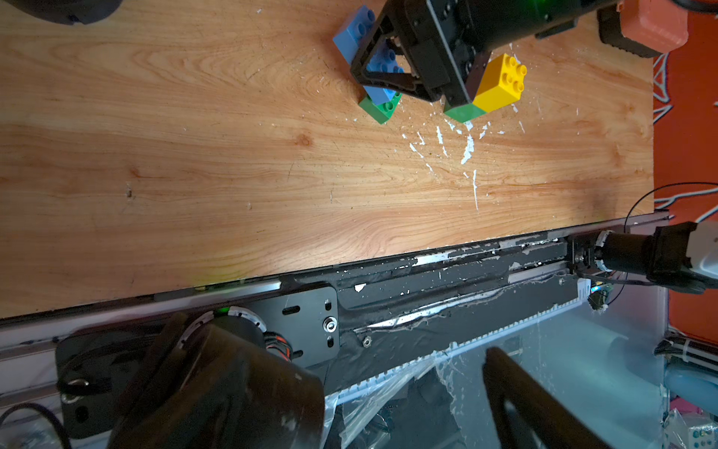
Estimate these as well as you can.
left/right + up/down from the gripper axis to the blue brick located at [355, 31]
It's 0.3 inches to the left and 4.9 inches up.

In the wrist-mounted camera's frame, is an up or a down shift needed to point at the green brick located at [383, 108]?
Up, toward the green brick located at [383, 108].

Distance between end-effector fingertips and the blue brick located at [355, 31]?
roughly 9.1 inches

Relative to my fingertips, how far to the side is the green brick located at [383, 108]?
0.8 inches to the right.

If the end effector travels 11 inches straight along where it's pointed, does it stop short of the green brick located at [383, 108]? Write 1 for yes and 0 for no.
0

